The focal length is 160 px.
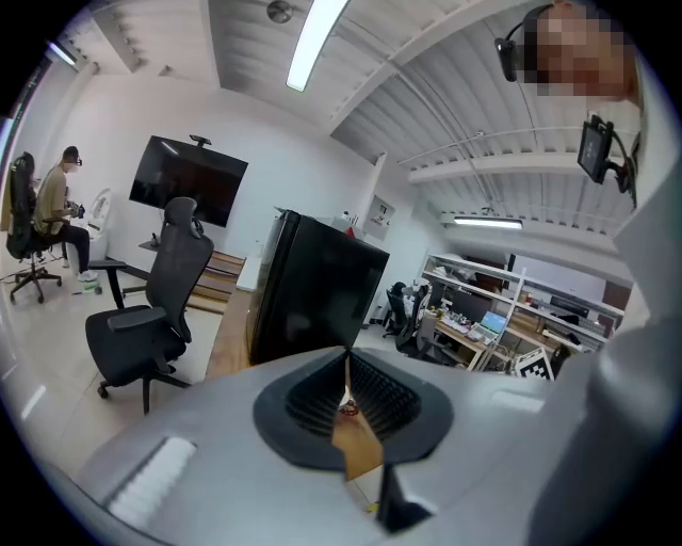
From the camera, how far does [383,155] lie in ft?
7.33

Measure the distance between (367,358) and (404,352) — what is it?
185.3 cm

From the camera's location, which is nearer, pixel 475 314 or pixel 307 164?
pixel 307 164

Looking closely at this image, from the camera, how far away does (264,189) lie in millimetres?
1723

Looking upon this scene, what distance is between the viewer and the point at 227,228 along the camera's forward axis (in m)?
1.63

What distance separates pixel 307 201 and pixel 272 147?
831 millimetres

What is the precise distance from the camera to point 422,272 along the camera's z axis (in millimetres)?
3398

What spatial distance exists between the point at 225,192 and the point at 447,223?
175.39 inches

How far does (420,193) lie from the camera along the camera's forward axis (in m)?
2.88

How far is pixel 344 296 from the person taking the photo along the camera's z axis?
0.52 m

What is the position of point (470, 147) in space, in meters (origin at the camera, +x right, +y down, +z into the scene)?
(1.501, -1.470, 1.328)

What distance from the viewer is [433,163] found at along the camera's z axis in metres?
2.02

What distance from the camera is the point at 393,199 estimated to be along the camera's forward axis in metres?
2.44

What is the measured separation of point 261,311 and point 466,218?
325.1 centimetres

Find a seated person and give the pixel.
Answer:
(51,208)

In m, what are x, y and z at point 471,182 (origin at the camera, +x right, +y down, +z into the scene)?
(1.997, -1.386, 1.943)

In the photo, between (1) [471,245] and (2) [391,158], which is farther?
(1) [471,245]

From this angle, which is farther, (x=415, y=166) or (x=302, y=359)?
(x=415, y=166)
